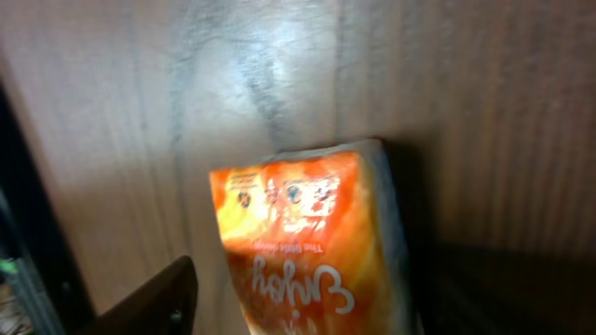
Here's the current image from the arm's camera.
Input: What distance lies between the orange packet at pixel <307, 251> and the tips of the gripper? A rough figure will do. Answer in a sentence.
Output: The orange packet at pixel <307, 251> lies roughly 27 mm from the fingertips.
